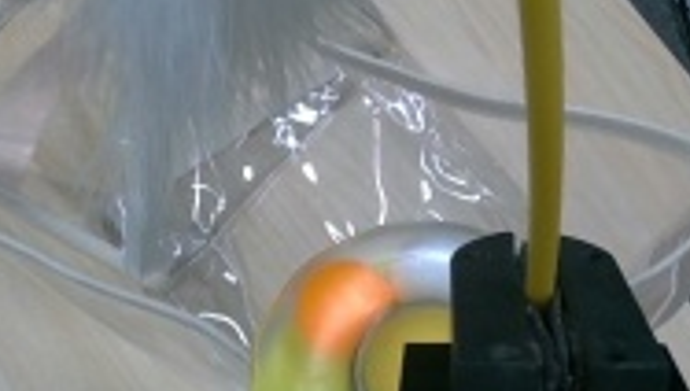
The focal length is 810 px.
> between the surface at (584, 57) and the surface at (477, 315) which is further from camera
the surface at (584, 57)
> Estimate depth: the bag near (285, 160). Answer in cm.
I'd say 48.5 cm.
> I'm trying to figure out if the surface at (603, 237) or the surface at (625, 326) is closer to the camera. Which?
The surface at (625, 326), by the look of it.
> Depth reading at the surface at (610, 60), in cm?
Looks like 52.9 cm.
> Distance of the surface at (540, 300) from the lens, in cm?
Roughly 9.8 cm.
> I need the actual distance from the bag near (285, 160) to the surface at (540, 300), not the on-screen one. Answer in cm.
Looks like 39.3 cm.
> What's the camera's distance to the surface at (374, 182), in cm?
Approximately 48.6 cm.
